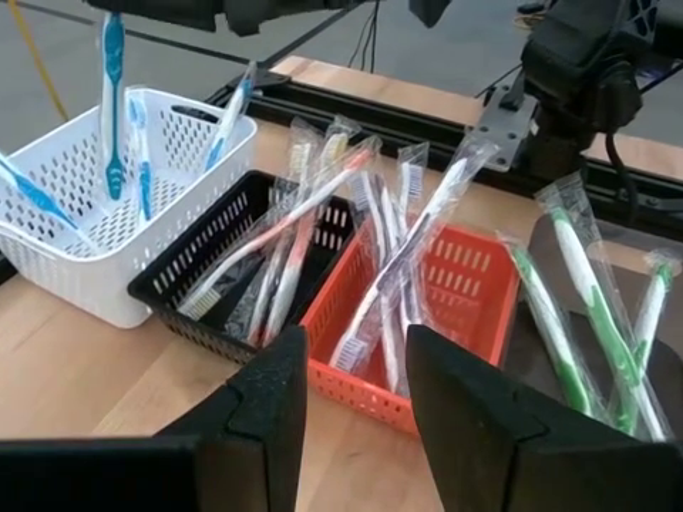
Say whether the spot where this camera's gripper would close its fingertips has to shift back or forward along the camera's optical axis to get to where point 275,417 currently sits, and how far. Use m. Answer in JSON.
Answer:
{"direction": "back", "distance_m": 0.046}

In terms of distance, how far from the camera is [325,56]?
2.742 metres

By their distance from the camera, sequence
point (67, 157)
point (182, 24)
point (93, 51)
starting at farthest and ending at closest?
point (93, 51), point (67, 157), point (182, 24)

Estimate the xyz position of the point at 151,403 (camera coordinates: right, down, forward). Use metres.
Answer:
(-0.125, 0.097, 0.293)

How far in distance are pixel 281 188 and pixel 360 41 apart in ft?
9.340

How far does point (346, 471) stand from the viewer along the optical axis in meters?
0.271

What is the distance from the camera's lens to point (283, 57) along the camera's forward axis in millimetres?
2738

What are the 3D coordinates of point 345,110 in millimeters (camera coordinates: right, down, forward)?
(3, -173, 550)

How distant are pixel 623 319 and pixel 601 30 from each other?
0.218 m

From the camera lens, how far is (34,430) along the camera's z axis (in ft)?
0.900

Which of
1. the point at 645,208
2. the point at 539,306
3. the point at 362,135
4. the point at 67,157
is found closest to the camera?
the point at 539,306

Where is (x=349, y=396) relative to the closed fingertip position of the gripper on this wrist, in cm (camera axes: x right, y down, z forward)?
(0.2, 6.4, 16.8)

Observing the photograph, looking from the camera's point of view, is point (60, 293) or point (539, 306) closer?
point (539, 306)

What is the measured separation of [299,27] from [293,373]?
3.409 meters

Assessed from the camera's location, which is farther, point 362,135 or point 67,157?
point 362,135

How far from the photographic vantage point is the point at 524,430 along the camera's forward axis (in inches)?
2.43

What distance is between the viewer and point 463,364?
0.274 ft

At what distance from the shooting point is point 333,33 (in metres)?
3.001

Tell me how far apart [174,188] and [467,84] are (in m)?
2.307

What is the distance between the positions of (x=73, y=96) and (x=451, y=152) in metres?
2.519

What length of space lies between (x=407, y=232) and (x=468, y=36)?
9.969 ft

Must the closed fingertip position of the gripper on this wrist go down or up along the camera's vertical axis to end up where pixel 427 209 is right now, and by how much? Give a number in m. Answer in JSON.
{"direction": "up", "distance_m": 0.051}

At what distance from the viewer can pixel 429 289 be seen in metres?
0.367

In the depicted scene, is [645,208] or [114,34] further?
[645,208]

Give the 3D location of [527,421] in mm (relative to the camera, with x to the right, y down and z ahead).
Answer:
(25, 23, 64)

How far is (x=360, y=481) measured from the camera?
268 millimetres

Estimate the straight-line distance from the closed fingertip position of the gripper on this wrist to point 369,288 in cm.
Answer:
19.4
